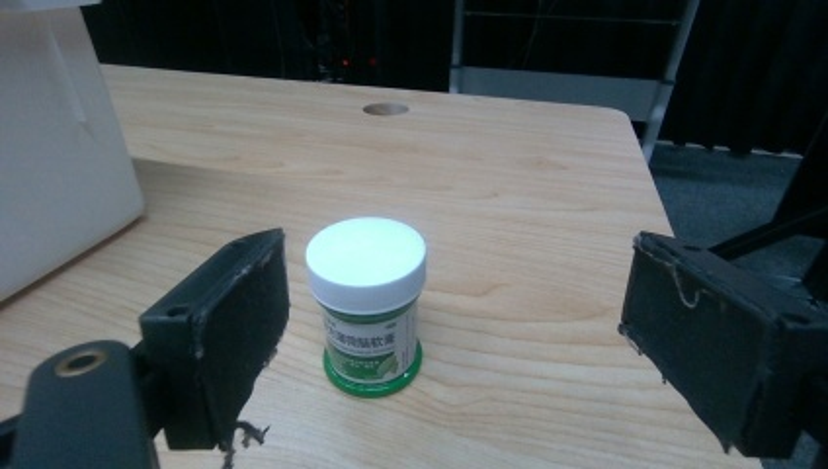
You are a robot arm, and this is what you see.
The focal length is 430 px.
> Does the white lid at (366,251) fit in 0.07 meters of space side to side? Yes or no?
yes
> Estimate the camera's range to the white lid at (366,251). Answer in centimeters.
14.0 centimeters
